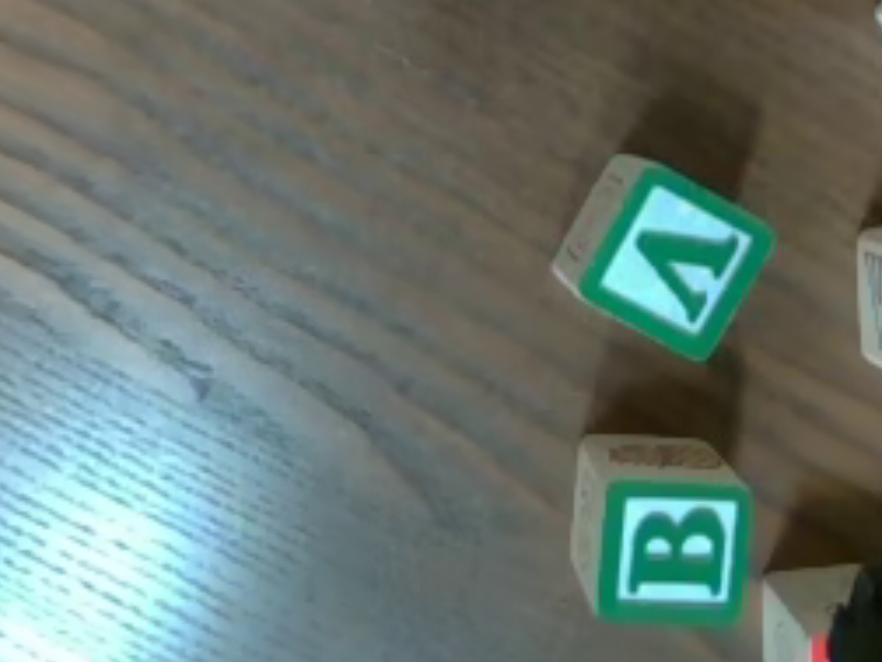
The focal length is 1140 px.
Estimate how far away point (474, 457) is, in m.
0.26
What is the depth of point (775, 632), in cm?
25.6
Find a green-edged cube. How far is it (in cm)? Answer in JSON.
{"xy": [663, 257], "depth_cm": 22.3}
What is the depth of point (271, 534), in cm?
26.1
